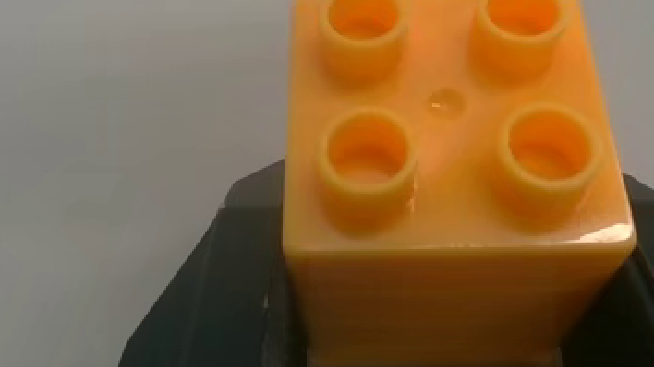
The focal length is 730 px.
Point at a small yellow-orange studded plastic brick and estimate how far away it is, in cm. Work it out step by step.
Position in the image: (457, 213)
Edges: (285, 175), (617, 166)
Span in the image = sqrt((617 - 285)^2 + (175 - 166)^2) = 332 px
Physical span ≈ 3.3 cm
Distance = focal length * physical span / span in the image = 730 * 3.3 / 332 = 7.3 cm
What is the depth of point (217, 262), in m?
0.068
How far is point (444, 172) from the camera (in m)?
0.071
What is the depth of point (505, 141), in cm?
6.8
